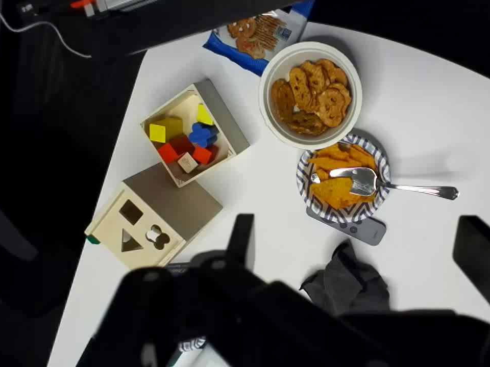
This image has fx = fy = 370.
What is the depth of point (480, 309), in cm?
64.0
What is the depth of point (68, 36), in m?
1.57
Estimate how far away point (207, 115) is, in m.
0.62
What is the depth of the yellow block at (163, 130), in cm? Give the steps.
Real span: about 6.2 cm
Endpoints: (149, 135), (182, 125)
Apparent span = sqrt((182 - 149)^2 + (135 - 125)^2) = 34 px
Distance from the camera = focal length * real span / apparent span = 370 * 6.2 / 34 = 67.5 cm
